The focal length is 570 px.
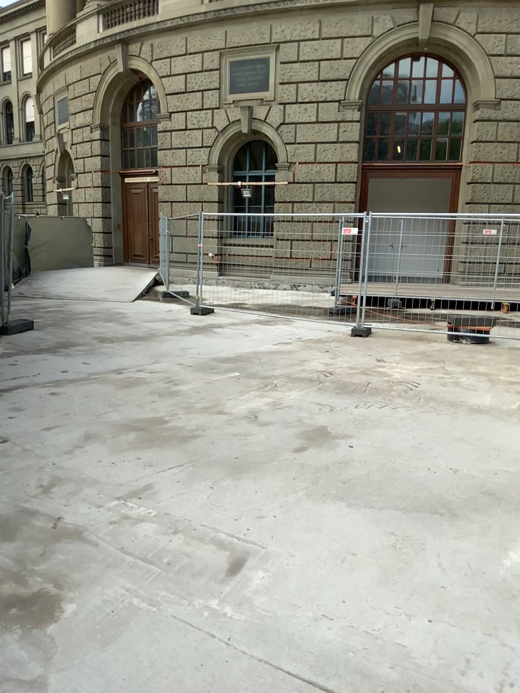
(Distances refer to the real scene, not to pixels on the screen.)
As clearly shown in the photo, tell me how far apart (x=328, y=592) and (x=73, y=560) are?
1.11 m

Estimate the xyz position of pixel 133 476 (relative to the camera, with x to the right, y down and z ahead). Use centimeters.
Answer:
(-77, 79, 345)

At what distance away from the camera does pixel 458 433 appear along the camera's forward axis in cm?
450

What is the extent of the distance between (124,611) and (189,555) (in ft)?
1.50

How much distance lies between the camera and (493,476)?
3.69 meters

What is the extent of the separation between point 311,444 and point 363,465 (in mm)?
489

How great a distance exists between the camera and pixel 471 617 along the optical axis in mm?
2260

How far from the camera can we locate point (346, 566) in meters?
2.57

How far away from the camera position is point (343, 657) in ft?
6.57

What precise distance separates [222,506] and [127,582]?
31.7 inches

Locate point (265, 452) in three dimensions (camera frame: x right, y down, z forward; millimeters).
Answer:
(30, 740, 3949)

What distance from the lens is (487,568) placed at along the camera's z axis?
2.61 metres

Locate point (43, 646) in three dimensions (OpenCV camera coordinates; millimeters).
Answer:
(-759, 1054, 2002)

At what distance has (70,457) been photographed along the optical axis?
12.2 feet

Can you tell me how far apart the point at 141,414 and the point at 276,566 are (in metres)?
2.41

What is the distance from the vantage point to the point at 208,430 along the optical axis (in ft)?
14.3

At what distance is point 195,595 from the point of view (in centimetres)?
230
